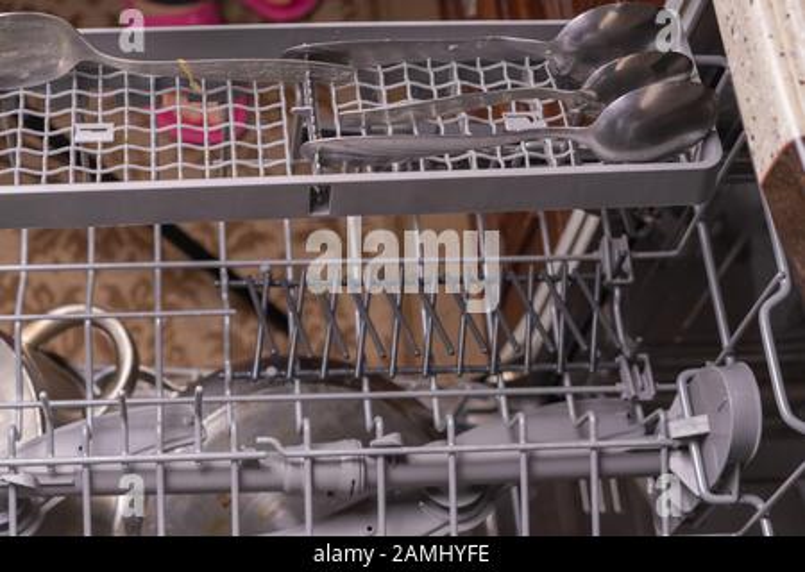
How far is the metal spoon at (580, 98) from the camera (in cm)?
118.9
